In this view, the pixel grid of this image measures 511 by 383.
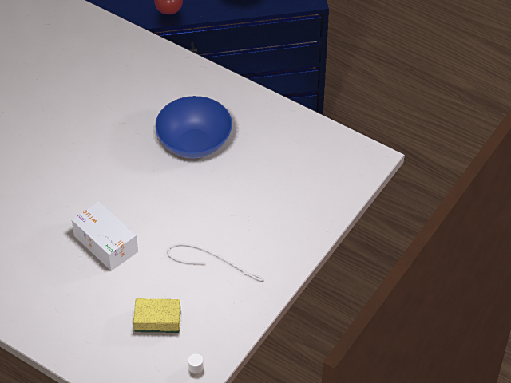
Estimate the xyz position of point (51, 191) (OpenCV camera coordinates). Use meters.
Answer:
(-0.446, -0.001, 2.946)

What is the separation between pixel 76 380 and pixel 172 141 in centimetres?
63.5

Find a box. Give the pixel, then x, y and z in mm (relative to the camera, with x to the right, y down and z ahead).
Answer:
[104, 235], at (-312, 92, 2796)

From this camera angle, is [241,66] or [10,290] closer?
[10,290]

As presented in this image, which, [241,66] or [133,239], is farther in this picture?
[241,66]

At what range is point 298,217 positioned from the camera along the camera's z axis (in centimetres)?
289.9

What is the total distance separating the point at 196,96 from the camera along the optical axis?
3.040 meters

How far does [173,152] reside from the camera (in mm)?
2956

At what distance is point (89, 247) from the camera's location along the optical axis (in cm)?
283.3

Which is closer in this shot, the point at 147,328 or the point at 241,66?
the point at 147,328

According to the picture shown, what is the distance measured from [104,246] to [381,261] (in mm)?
1274

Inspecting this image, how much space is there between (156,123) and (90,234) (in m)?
0.333

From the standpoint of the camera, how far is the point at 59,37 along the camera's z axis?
3.244m

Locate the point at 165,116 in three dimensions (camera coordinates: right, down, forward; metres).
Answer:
(-0.202, -0.169, 3.028)

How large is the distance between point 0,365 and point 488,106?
1705 mm

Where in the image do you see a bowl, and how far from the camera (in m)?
(193, 126), 3.057 m

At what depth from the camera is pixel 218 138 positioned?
302.5cm

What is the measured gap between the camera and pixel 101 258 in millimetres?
2814

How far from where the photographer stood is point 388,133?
13.663ft
